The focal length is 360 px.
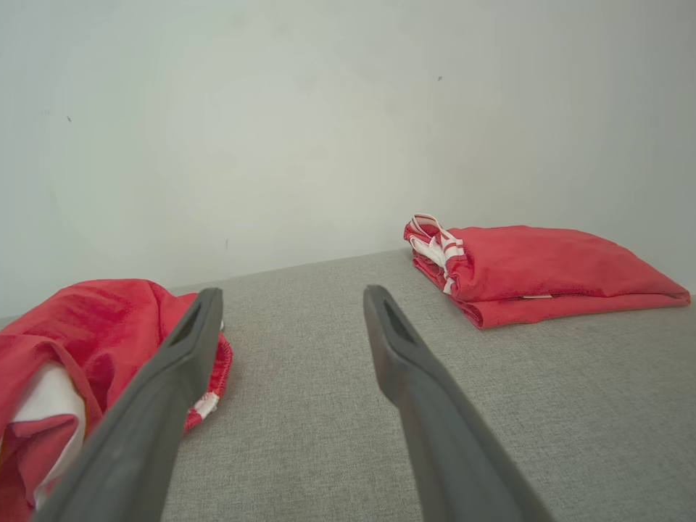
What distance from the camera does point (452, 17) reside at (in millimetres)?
544

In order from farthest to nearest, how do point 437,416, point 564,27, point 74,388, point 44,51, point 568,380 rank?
point 564,27
point 44,51
point 568,380
point 74,388
point 437,416

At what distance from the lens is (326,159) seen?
1.927 feet

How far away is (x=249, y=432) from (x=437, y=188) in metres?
0.514

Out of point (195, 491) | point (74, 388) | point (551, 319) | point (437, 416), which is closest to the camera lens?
point (437, 416)

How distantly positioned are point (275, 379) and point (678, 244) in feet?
2.704

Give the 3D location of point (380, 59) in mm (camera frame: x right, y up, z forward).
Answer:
(46, 295, 550)

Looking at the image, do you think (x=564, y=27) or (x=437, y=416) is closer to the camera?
(x=437, y=416)

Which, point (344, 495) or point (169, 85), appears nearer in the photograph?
point (344, 495)

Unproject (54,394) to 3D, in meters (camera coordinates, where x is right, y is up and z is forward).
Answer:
(-0.149, -0.067, 0.157)

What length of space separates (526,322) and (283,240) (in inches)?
16.57

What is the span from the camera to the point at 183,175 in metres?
0.565

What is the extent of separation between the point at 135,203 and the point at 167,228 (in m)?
0.064

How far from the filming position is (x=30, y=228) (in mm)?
555

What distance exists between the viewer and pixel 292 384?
0.841ft

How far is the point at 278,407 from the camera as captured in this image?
0.238 meters

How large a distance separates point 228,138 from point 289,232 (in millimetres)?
180

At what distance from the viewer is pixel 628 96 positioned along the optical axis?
0.614m

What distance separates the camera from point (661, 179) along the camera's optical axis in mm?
670

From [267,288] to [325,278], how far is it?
70 millimetres

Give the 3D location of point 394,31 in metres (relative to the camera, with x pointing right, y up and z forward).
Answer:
(0.065, 0.329, 0.540)

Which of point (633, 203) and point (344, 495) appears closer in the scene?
point (344, 495)

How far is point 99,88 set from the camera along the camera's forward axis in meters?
0.506
